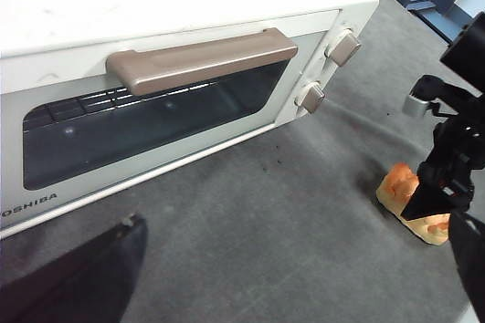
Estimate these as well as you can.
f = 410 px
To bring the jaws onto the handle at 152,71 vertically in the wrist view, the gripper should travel 1.8 cm up.
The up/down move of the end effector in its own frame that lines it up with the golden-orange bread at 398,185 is 17.2 cm down.
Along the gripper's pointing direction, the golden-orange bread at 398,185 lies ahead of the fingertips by 33.6 cm.
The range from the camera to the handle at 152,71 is 23.1 cm.
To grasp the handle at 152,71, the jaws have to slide left.
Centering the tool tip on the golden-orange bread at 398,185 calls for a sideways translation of 11.8 cm right.
